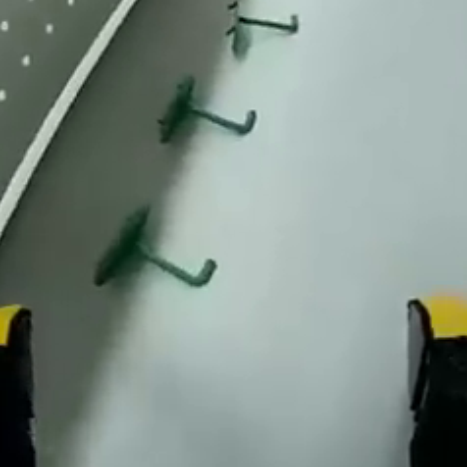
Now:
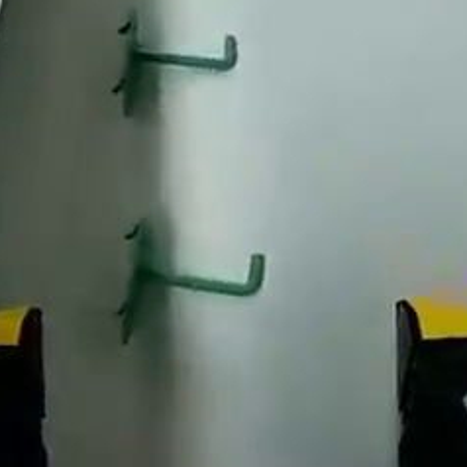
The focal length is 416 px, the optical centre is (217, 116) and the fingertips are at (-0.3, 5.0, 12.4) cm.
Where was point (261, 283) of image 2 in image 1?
[208, 281]
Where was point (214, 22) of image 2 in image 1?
[247, 98]
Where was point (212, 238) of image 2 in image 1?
[187, 239]
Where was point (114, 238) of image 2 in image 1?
[119, 215]
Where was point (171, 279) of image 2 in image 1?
[149, 256]
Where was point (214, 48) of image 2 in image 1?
[240, 116]
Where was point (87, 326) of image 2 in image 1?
[72, 266]
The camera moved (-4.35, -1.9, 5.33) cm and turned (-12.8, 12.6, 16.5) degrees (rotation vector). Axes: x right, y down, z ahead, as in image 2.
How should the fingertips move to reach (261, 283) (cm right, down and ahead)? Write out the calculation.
Same point in image 1: (208, 281)
Lens distortion: noticeable, but triangulation still works here
Without the rotation = (208, 281) rotated by (12.8, -12.6, -16.5) degrees = (152, 192)
Shift in x = 152 - 261 = -109 px
Pixels from centre = 152 - 217 = -65 px
Depth = (focal length * move right - pixels from centre * move ahead) / shift = (416 * (-4.35) - (-65) * 5.33) / (-109) = (-1809.6 - (-346.45)) / (-109) = -1463.15 / (-109) = 13.4 cm
Right of the camera ~ 1.5 cm
Down from the camera ~ 5.7 cm
From the fingertips = (right, down, depth) - fingertips = (1.5, 5.7, 13.4) - (-0.3, 5.0, 12.4) = (1.8, 0.7, 1.0) cm
Between the fingers? maybe
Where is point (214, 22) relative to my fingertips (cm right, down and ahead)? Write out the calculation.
Same point in image 1: (247, 98)
Lens distortion: small
Without the rotation = (247, 98) rotated by (12.8, -12.6, -16.5) degrees = (135, 8)
Shift in x = 135 - 214 = -79 px
Pixels from centre = 135 - 217 = -82 px
Depth = (focal length * move right - pixels from centre * move ahead) / shift = (416 * (-4.35) - (-82) * 5.33) / (-79) = (-1809.6 - (-437.06)) / (-79) = -1372.54 / (-79) = 17.4 cm
Right of the camera = (x - centre x) * depth / focal length = (214 - 217) * 17.4 / 416 = -0.1 cm
Down from the camera = (y - centre y) * depth / focal length = (22 - 116) * 17.4 / 416 = -3.9 cm
From the fingertips = (right, down, depth) - fingertips = (-0.1, -3.9, 17.4) - (-0.3, 5.0, 12.4) = (0.2, -8.9, 5.0) cm
Between the fingers? no
